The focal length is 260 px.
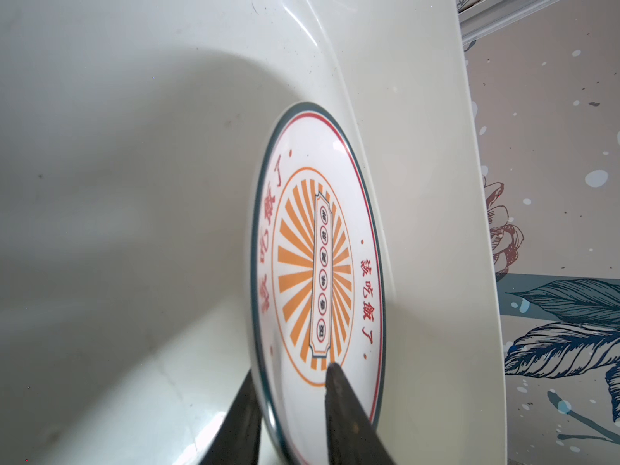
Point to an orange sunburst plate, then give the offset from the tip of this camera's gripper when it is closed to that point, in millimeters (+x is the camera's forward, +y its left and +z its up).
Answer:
(310,282), offset (33, -7, 26)

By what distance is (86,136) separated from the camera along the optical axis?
79 millimetres

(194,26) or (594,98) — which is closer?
(194,26)

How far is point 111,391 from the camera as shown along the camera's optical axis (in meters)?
0.085

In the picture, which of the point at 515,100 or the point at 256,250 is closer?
the point at 256,250

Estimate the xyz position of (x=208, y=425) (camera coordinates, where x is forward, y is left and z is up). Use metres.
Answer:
(0.112, 0.044, -0.078)

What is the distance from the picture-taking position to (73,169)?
0.252 ft

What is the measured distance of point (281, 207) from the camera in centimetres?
11.3

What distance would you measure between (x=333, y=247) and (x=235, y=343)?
7.2cm

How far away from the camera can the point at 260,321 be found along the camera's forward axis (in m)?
0.082

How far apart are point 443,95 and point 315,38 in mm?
93

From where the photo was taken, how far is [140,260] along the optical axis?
9.2cm

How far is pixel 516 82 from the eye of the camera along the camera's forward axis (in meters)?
0.447

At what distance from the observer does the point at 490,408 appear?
193 millimetres

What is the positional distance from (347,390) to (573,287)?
587 millimetres

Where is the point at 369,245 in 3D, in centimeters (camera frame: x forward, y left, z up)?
(20.6, -4.5, -0.9)

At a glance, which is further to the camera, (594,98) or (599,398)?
(599,398)

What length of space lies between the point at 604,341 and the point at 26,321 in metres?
0.712
